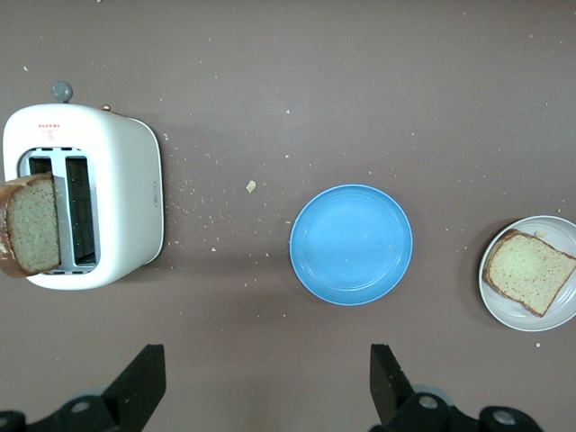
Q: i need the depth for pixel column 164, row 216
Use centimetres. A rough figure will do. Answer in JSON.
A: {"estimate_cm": 57}
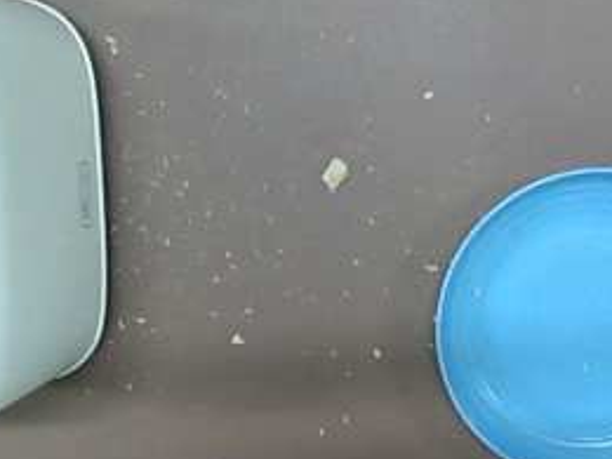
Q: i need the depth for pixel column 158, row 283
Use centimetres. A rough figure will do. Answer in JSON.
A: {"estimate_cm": 59}
